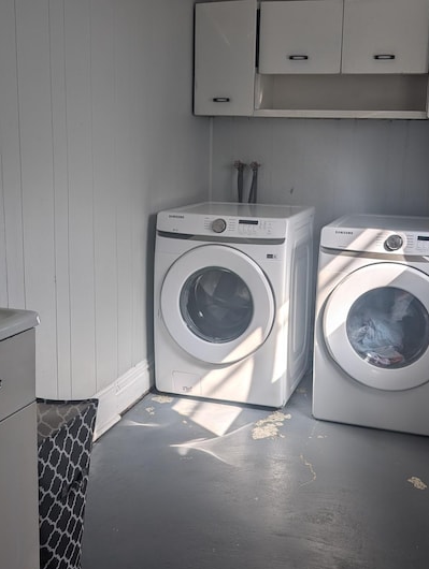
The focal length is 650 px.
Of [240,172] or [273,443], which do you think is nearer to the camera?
[273,443]

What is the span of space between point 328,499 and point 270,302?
36.4 inches

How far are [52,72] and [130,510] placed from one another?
152 cm

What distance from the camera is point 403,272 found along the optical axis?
2.65 metres

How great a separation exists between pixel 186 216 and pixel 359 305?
0.89 m

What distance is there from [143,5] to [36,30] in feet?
2.79

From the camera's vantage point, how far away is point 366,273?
8.89ft

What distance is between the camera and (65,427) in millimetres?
1753

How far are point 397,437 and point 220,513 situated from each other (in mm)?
980

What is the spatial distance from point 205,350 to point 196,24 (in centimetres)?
174

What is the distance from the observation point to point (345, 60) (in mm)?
3180

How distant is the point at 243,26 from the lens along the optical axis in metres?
3.32

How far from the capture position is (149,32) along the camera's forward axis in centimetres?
293

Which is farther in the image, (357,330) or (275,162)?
(275,162)

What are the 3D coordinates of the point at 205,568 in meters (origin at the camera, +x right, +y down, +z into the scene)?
(-0.02, 0.83, 1.91)

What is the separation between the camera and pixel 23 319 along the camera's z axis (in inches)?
58.0

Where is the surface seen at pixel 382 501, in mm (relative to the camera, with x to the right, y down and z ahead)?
(592, 766, 2269)

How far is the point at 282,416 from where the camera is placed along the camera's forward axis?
2988 mm

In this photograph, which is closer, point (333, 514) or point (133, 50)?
point (333, 514)

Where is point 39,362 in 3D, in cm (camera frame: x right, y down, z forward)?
(-62, 27, 233)

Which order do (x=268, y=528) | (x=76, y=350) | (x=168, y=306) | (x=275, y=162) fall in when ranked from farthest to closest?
(x=275, y=162) > (x=168, y=306) > (x=76, y=350) > (x=268, y=528)

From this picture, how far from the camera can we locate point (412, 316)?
2771mm

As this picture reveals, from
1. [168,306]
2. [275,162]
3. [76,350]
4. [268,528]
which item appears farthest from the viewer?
[275,162]
